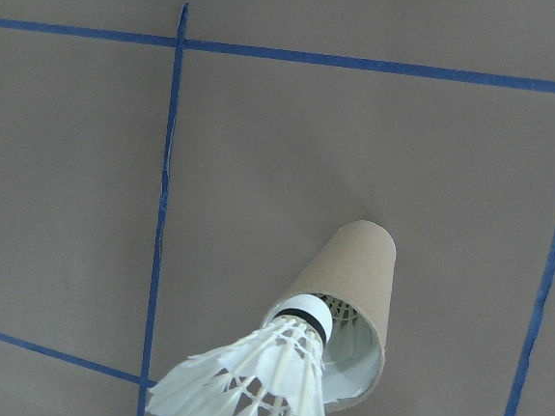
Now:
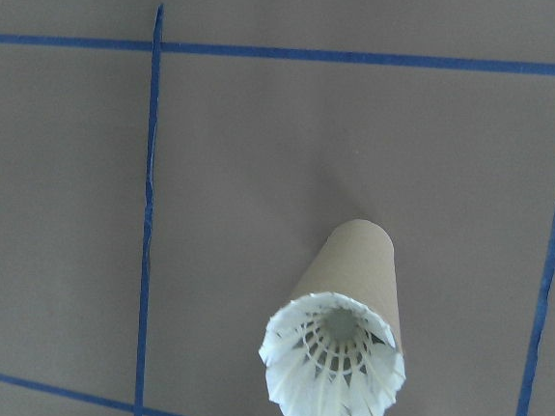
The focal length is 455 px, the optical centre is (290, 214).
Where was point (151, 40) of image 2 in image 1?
[174, 36]
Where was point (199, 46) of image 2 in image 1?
[221, 43]
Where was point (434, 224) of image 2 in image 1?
[437, 230]
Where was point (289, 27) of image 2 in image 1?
[308, 30]
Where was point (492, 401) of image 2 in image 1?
[480, 402]
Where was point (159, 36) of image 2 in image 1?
[183, 33]
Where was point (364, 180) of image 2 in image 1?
[371, 184]
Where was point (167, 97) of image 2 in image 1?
[187, 90]
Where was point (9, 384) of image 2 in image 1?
[26, 351]
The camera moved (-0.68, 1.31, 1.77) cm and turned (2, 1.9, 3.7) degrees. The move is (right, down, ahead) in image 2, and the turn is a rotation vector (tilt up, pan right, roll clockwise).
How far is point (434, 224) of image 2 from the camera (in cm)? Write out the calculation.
In image 1: (437, 230)
Lens distortion: small
Without the rotation = (437, 230) rotated by (-2, -1.9, -3.7) degrees = (422, 237)
Shift in y = 237 − 224 = 13 px
Pixels from centre = 237 − 214 = 23 px
Depth = (focal length × move down − pixels from centre × move ahead) ÷ shift = (455 × 1.31 − 23 × 1.77) ÷ 13 = (596.05 − 40.71) ÷ 13 = 555.34 ÷ 13 = 42.7 cm
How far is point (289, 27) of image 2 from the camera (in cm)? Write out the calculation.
In image 1: (308, 30)
Lens distortion: small
Without the rotation = (308, 30) rotated by (-2, -1.9, -3.7) degrees = (282, 48)
Shift in y = 48 − 27 = 21 px
Pixels from centre = 48 − 214 = -166 px
Depth = (focal length × move down − pixels from centre × move ahead) ÷ shift = (455 × 1.31 − (-166) × 1.77) ÷ 21 = (596.05 − (-293.82)) ÷ 21 = 889.87 ÷ 21 = 42.4 cm
